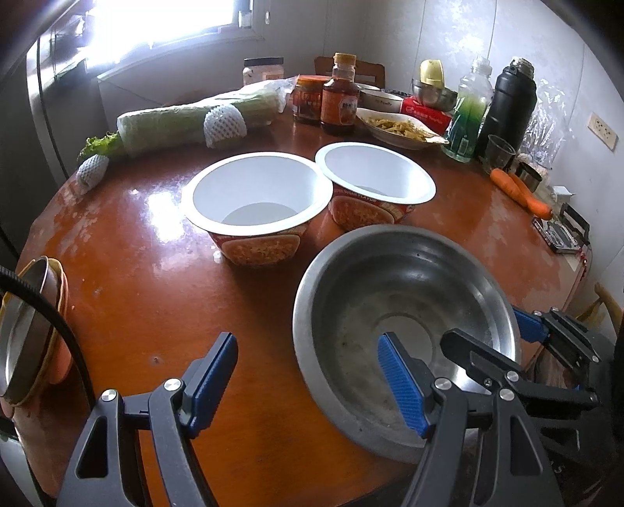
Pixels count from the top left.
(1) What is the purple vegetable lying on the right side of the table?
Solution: It's not purple; it's an orange carrot.
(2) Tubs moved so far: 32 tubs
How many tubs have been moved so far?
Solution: 32 tubs
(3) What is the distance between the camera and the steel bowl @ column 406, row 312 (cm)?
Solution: 16.4 cm
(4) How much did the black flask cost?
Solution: The photo can't show its price.
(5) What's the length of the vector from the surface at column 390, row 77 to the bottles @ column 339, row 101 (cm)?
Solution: 109.6 cm
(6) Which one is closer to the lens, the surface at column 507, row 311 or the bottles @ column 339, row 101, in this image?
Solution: the surface at column 507, row 311
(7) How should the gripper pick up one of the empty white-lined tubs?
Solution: Grip it gently by the rim so the thin wall doesn't get crushed.
